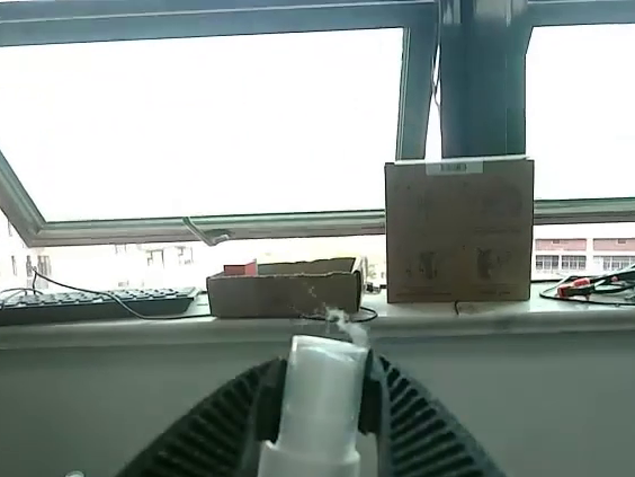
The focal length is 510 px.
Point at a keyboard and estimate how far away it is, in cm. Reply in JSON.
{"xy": [61, 307], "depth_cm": 62.6}
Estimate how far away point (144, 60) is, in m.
0.844
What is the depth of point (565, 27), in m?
0.778
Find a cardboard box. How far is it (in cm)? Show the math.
Position in the image: (458, 214)
Endpoints: (386, 230), (532, 227)
Size in the image = √((532 - 386)² + (230 - 227)²) = 146 px
Real size ≈ 17.7 cm
Depth = focal length · real size / size in the image = 510 · 17.7 / 146 = 61.8 cm
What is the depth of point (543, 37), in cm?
78.3
